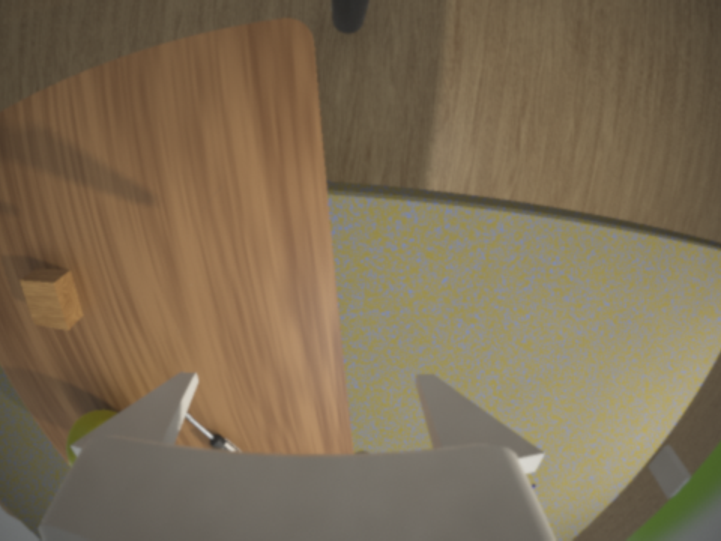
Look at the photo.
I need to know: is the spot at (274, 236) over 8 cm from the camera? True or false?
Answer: True.
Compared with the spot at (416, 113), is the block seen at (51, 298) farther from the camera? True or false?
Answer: False.
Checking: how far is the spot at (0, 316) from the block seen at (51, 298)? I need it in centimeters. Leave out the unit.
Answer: 11.4
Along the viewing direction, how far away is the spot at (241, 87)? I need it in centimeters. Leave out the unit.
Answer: 15.7
